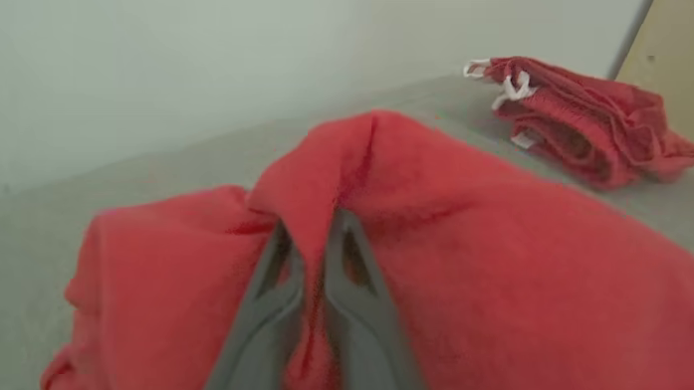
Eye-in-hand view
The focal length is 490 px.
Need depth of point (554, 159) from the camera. 0.399 m
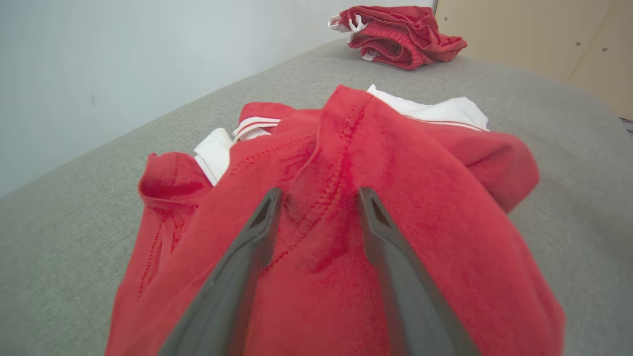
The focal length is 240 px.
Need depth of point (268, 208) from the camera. 0.094 m
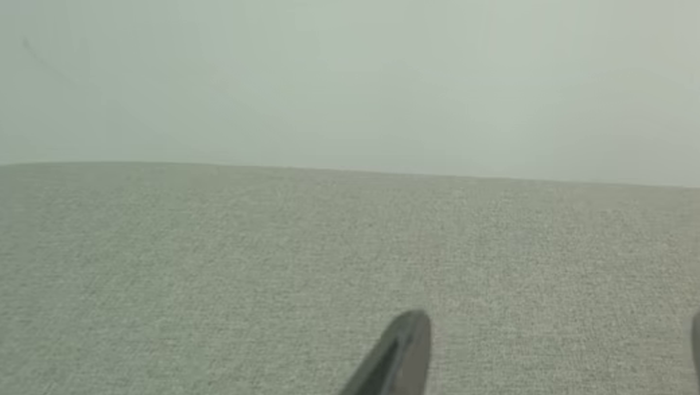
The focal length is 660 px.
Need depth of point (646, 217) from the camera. 0.354 m
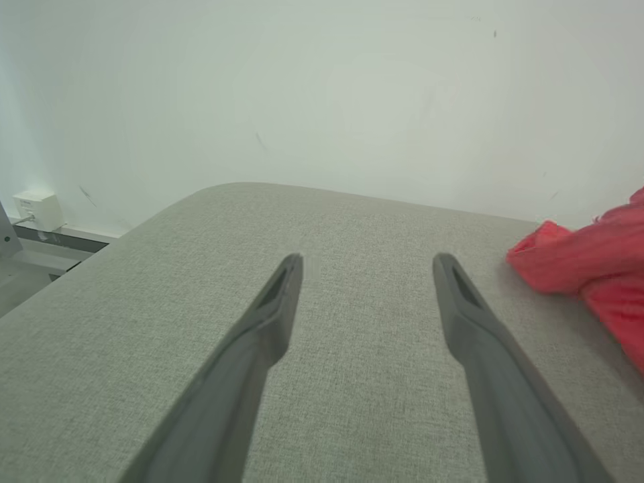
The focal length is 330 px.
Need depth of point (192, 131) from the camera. 0.694 m
